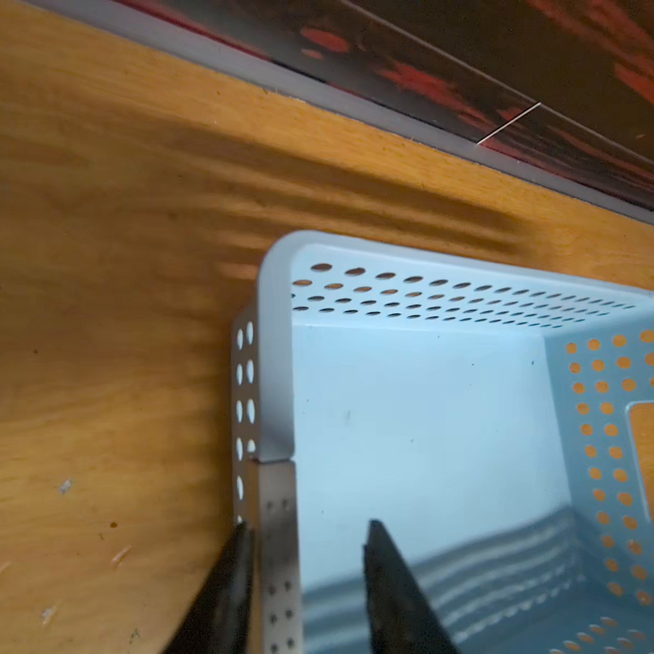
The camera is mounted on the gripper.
depth of the basket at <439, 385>	25 cm
gripper lateral delta to the basket	Right 10 cm
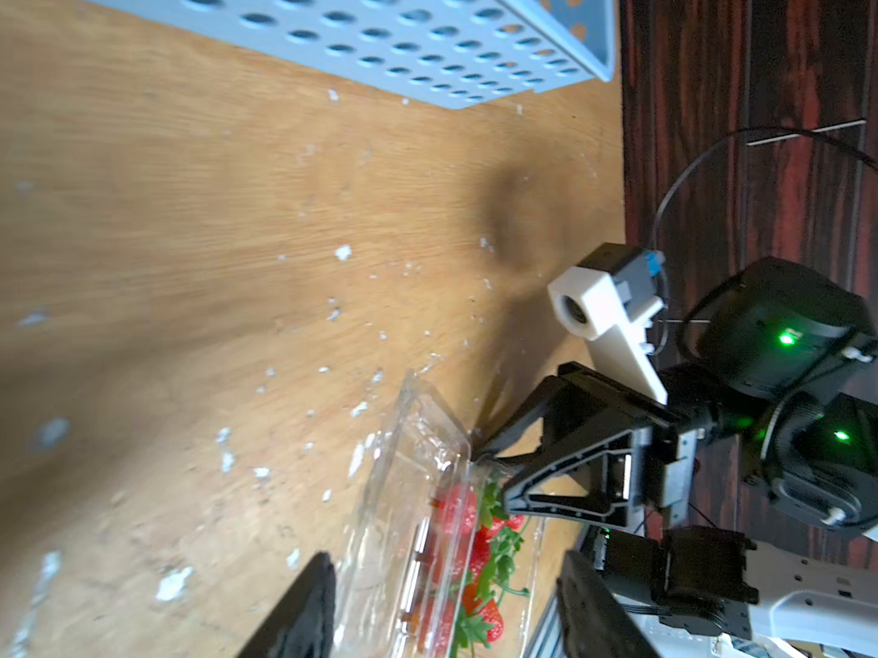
depth of the container at <406, 558>	21 cm
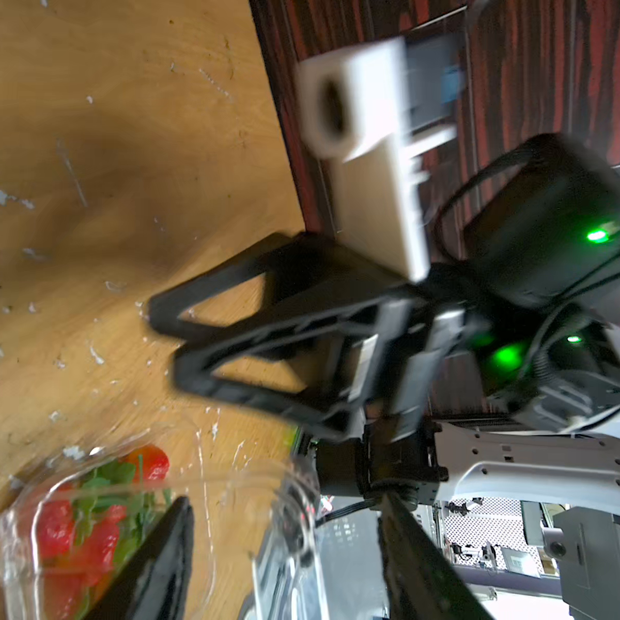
depth of the container at <254, 558>	32 cm
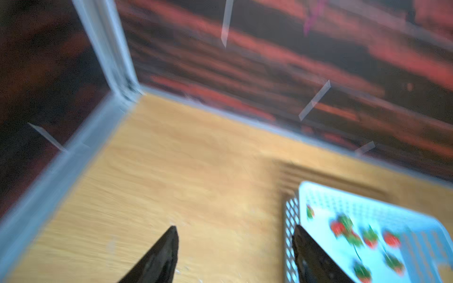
depth of the strawberry at <390, 238>	34 cm
